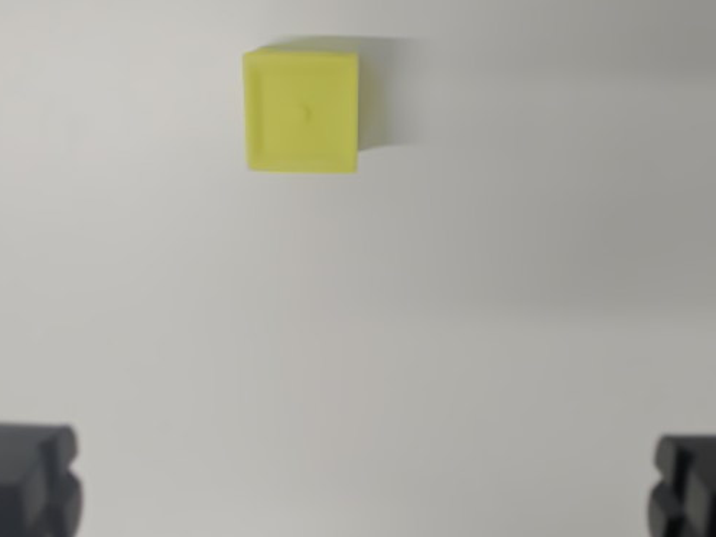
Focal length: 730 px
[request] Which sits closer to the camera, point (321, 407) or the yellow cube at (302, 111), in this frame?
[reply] yellow cube at (302, 111)
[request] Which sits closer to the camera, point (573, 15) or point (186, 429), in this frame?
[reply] point (573, 15)
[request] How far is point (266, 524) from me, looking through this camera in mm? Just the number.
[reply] 479
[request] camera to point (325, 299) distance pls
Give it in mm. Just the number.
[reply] 432
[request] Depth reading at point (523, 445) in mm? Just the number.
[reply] 460
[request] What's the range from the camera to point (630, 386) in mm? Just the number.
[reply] 448
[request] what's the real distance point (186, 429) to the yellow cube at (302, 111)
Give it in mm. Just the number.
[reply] 221
